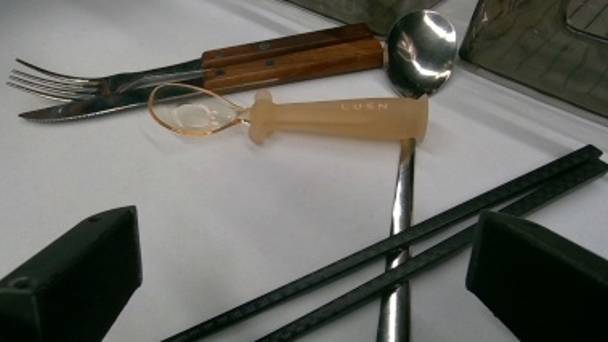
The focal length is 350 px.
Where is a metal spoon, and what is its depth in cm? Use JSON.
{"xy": [422, 36], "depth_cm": 17.2}
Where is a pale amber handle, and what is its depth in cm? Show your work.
Pixel: (382, 118)
Edges: (251, 117), (427, 117)
Span in pixels = 427 - 251 = 176 px
Physical span ≈ 7.7 cm
Distance = focal length × physical span / span in pixels = 350 × 7.7 / 176 = 15.3 cm
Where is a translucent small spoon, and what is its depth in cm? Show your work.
Pixel: (193, 111)
Edges: (149, 110), (426, 124)
Span in pixels = √((426 - 149)² + (124 - 110)²) = 277 px
Physical span ≈ 13.8 cm
Distance = focal length × physical span / span in pixels = 350 × 13.8 / 277 = 17.4 cm
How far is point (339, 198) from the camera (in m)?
0.144
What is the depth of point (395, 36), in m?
0.177
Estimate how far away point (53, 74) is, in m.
0.219
